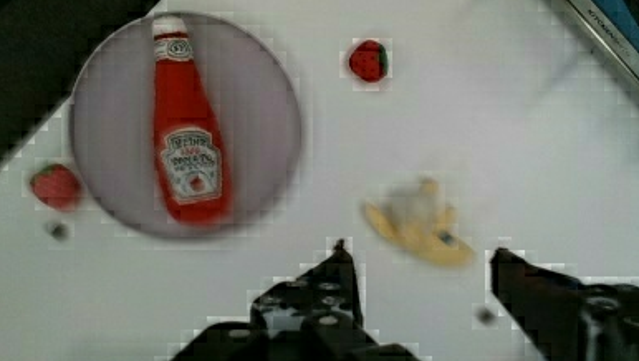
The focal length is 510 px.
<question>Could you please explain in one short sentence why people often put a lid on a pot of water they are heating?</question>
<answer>A lid keeps the heat in, so the water boils sooner.</answer>
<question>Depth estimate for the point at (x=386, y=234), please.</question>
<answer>roughly 580mm</answer>
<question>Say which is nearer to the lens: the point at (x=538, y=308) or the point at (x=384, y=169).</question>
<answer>the point at (x=538, y=308)</answer>
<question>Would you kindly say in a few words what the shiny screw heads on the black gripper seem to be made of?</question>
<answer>Metal, it seems.</answer>
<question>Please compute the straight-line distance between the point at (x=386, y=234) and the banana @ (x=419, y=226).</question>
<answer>roughly 39mm</answer>
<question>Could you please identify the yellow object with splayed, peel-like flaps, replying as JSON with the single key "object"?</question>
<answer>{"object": "banana"}</answer>
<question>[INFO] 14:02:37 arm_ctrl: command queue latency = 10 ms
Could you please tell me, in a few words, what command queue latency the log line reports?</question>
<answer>10 ms</answer>
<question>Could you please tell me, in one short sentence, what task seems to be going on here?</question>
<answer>A gripper seems to be handling or sorting food-like items on a white surface.</answer>
